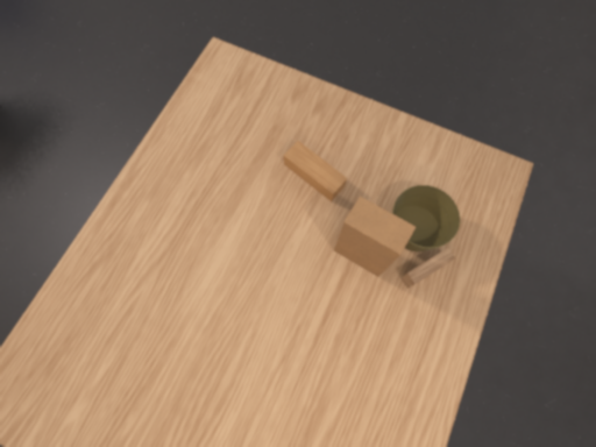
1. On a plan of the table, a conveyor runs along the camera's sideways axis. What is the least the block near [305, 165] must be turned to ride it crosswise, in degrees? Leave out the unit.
51
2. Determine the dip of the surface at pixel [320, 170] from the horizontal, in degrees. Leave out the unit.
0
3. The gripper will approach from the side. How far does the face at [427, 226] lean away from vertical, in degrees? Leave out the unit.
90
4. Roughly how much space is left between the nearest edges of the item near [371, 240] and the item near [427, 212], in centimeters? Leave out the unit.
1.3
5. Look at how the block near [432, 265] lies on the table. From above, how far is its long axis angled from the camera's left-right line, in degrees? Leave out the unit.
31
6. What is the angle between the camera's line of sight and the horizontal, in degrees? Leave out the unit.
71
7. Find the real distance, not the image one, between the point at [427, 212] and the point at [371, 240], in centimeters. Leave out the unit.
23.7
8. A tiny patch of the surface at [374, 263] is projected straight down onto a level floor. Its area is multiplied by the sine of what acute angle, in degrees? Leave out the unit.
0
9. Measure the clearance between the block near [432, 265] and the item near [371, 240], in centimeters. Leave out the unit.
3.7
